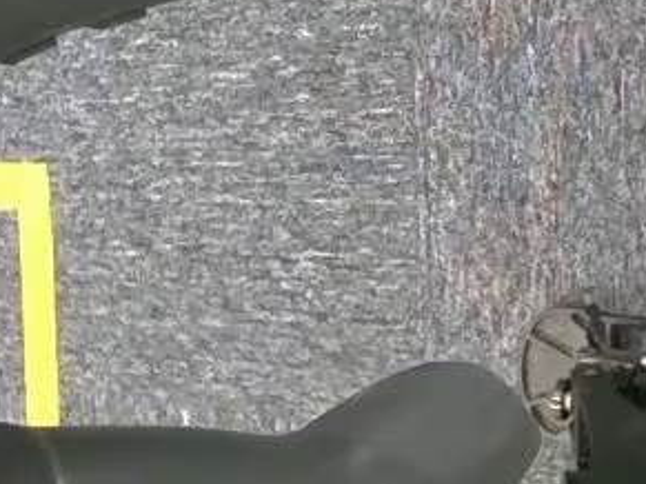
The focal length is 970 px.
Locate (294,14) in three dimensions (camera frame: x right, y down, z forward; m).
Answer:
(-0.015, -0.125, 0.535)

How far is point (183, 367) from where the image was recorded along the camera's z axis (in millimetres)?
595

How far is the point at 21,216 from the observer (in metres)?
0.646

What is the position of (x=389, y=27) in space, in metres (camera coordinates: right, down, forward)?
(0.036, -0.114, 0.509)

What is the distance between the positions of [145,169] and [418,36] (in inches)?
7.33

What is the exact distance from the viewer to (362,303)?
1.752 ft

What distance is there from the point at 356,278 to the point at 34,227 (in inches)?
8.73

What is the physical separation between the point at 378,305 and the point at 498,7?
17.1cm

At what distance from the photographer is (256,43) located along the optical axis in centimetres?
54.8

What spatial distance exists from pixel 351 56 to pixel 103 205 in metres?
0.183

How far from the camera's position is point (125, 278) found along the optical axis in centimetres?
60.7

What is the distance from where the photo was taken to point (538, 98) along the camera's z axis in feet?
1.558

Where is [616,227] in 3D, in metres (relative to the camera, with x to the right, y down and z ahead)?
(0.145, -0.006, 0.464)

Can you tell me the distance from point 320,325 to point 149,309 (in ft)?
0.364

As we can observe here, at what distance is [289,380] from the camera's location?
22.17 inches

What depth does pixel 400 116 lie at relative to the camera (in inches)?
20.13

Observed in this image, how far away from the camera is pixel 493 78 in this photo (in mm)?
485
